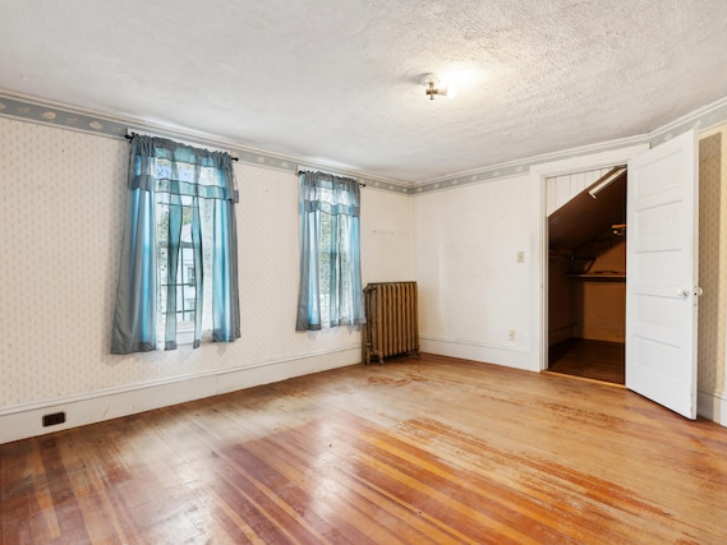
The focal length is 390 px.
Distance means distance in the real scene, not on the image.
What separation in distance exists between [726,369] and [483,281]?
2.36 metres

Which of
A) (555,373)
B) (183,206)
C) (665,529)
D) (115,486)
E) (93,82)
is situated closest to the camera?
(665,529)

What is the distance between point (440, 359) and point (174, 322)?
325cm

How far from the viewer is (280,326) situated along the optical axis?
411 centimetres

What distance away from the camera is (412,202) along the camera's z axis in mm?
5638

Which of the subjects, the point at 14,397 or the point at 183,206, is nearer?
the point at 14,397

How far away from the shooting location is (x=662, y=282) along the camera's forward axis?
323cm

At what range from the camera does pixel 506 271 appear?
4.66 m

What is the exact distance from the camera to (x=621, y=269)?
239 inches

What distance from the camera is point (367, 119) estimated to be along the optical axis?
320cm

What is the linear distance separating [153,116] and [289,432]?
2.67m

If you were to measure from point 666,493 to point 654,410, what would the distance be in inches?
56.0

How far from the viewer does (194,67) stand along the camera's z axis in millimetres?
2320

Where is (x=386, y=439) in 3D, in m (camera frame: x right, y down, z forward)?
(0.16, 1.14, 2.64)

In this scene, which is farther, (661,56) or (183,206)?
(183,206)

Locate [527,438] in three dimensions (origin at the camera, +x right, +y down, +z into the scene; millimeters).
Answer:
(1110, 1130, 2648)

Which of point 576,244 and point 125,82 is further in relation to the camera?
point 576,244

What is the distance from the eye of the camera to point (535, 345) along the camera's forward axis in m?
4.39

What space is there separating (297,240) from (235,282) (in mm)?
920

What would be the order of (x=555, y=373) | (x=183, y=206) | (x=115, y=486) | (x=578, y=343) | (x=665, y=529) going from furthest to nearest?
(x=578, y=343)
(x=555, y=373)
(x=183, y=206)
(x=115, y=486)
(x=665, y=529)

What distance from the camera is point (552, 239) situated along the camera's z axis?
5684 millimetres

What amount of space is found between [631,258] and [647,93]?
1.51 metres

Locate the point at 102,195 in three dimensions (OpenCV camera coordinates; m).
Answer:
(-2.04, -0.60, 2.97)
